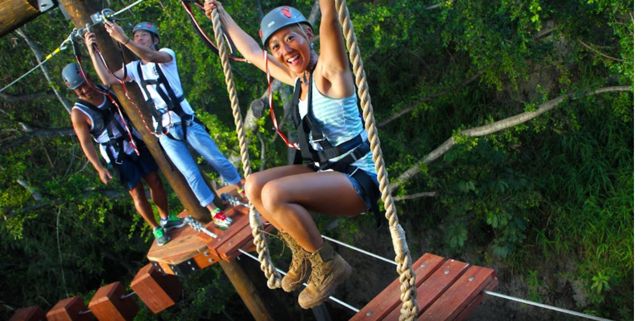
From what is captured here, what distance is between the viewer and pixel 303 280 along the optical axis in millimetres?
2820

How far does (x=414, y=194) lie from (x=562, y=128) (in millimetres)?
1681

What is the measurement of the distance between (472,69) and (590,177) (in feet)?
5.44

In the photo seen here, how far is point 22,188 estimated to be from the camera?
21.2 feet

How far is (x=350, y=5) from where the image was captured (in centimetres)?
684

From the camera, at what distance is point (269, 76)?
280cm

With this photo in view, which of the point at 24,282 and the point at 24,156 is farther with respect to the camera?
the point at 24,282

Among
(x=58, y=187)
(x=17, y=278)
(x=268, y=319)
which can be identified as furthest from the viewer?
(x=17, y=278)

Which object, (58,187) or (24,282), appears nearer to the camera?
(58,187)

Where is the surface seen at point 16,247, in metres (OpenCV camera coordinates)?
(-4.17, 1.19, 8.61)

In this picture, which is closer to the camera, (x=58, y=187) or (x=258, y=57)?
(x=258, y=57)

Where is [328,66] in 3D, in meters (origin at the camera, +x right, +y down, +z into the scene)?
(0.03, -0.35, 2.31)

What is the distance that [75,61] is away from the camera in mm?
6621

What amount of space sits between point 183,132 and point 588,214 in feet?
14.1

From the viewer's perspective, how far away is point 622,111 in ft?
17.6

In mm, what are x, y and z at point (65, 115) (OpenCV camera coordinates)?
(-2981, -527, 7340)

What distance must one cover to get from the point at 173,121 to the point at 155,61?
420 mm

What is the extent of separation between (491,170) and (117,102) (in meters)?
4.04

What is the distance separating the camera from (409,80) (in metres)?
7.91

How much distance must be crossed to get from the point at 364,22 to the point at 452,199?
223cm

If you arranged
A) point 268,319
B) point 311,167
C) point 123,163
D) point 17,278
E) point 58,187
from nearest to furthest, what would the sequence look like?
point 311,167
point 123,163
point 268,319
point 58,187
point 17,278

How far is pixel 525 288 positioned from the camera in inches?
270

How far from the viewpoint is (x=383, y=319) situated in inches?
104
